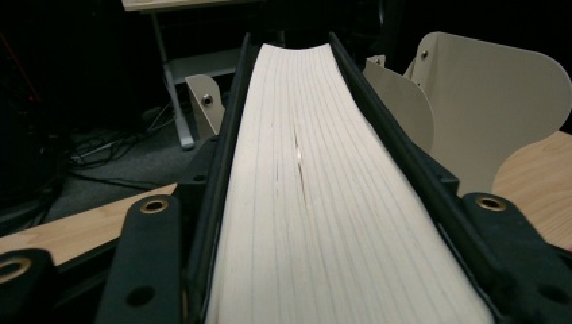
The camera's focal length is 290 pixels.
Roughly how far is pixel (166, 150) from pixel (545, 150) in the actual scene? About 1.60 meters
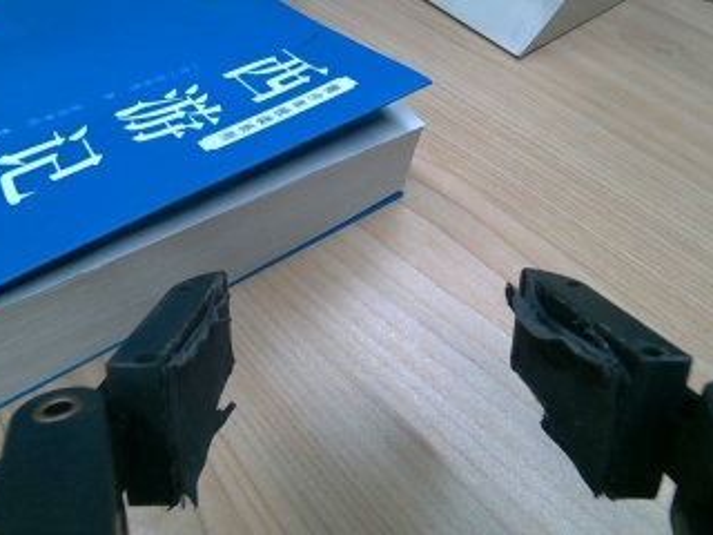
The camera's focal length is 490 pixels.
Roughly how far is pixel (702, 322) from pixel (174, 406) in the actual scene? About 0.17 meters
